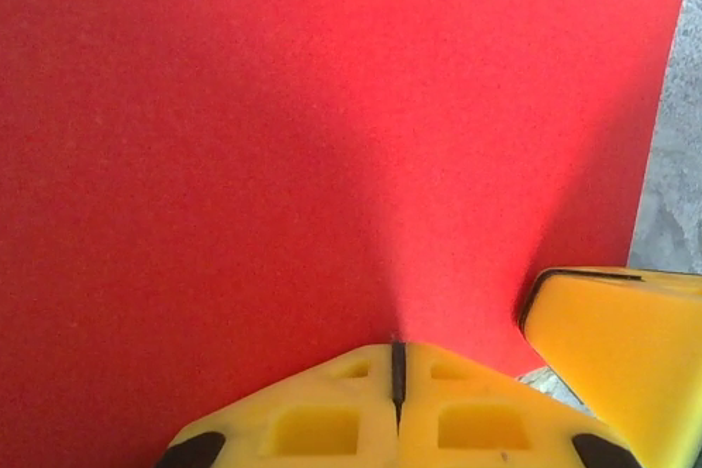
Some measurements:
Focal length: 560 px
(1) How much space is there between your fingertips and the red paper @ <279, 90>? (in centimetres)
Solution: Close to 5.3 cm.
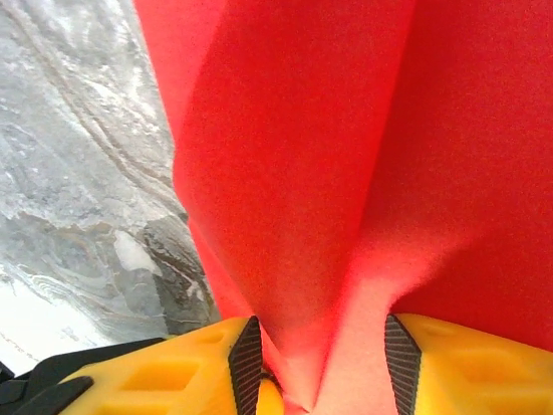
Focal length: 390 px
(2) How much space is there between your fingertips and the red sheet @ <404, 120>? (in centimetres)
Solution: Close to 5.4 cm.
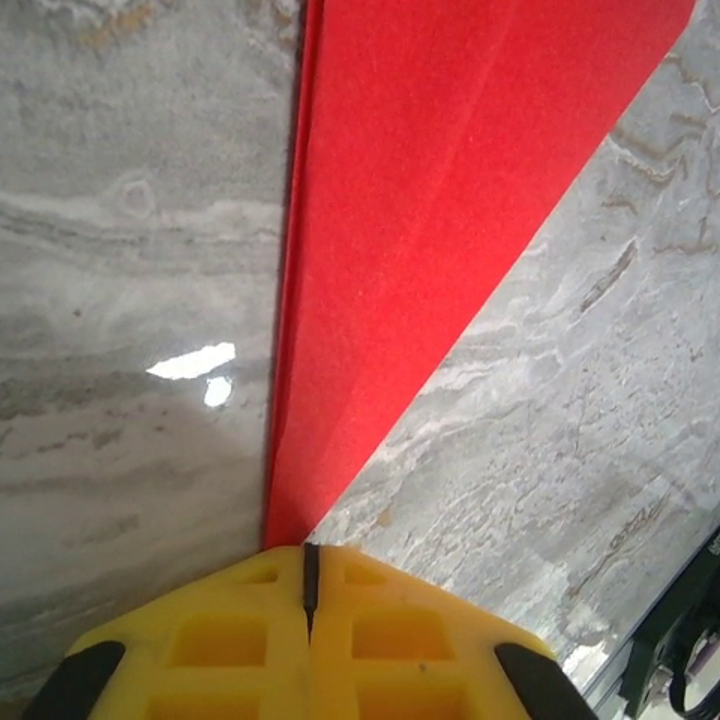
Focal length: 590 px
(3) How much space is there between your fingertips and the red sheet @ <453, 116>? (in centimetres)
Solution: Close to 7.3 cm.
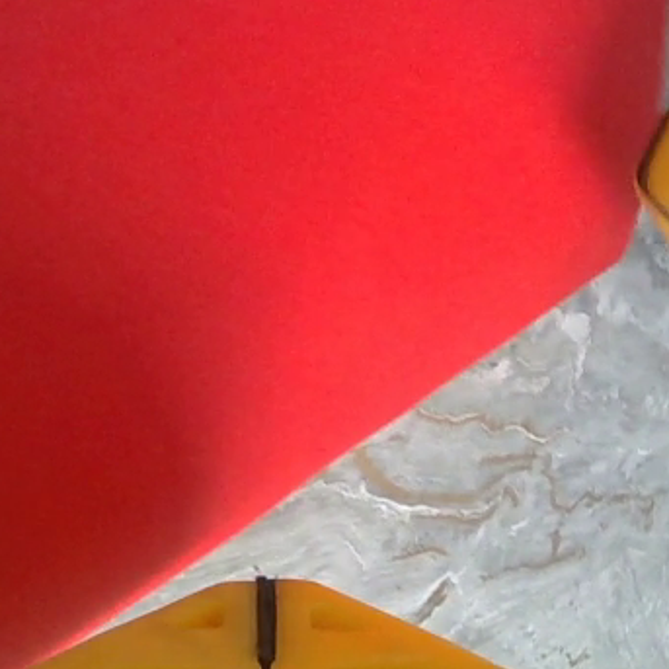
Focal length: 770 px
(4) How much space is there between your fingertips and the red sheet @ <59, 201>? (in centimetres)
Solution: Close to 5.6 cm.
